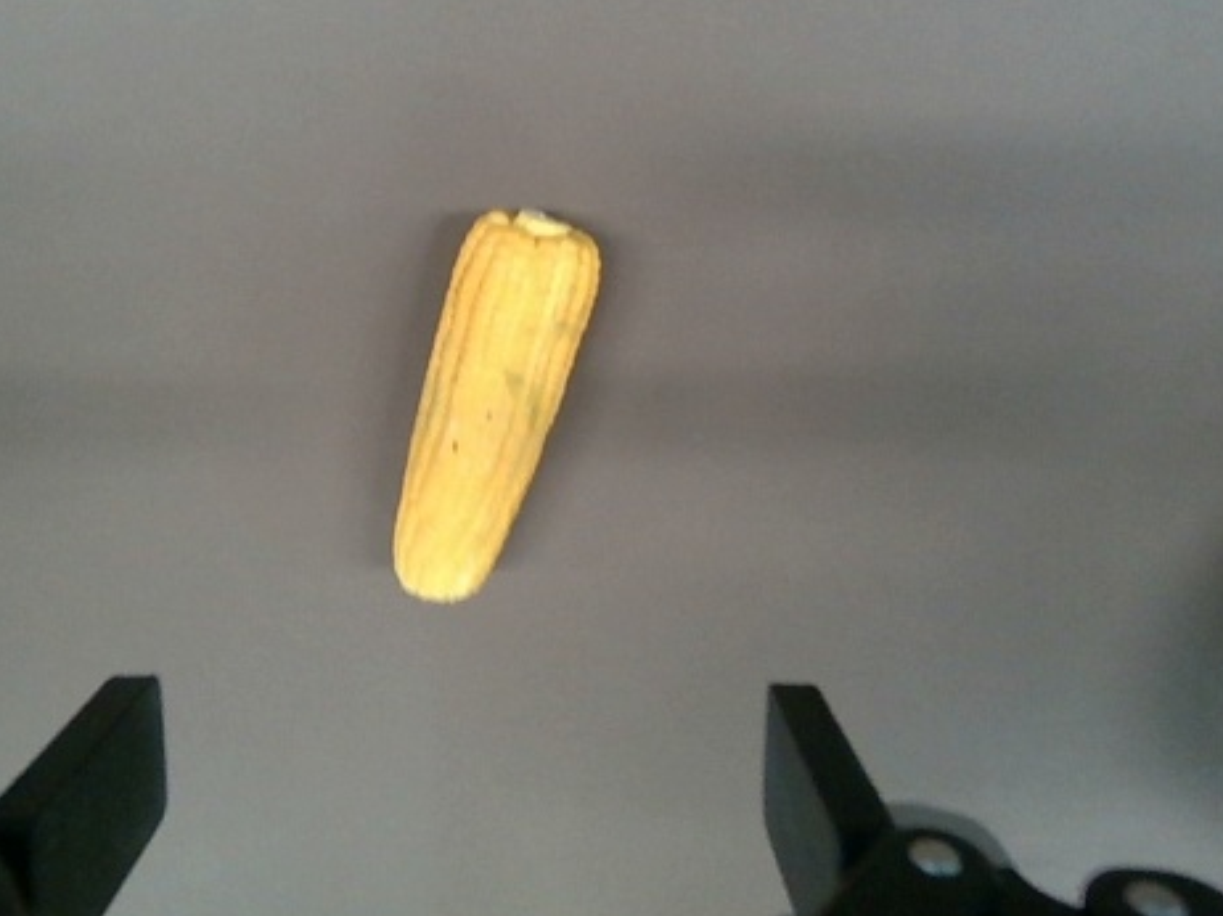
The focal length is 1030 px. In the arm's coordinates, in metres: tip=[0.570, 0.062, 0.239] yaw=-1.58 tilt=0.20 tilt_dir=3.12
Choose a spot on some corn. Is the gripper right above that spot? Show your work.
Corn: at (498, 406)
Spot straight below the gripper: (505, 331)
Offset right in the image: about -0.003 m
Offset up in the image: about -0.028 m
Image right, in the arm's axes = (cos(yaw), sin(yaw)) = (cos(-1.58), sin(-1.58)) = (-0.009, -1.000)
Image up, in the arm's axes = (-sin(yaw), cos(yaw)) = (1.000, -0.009)
Move = offset right * image right + offset up * image up = -0.003 * (-0.009, -1.000) + (-0.028) * (1.000, -0.009) = (-0.028, 0.003) m
New position = tip + move = (0.570, 0.062) + (-0.028, 0.003) = (0.542, 0.065) m
Length of the move = sqrt((-0.028)^2 + 0.003^2) = 0.028 m
Lined up (within 0.02 m)? 0.028 >= 0.02, so no
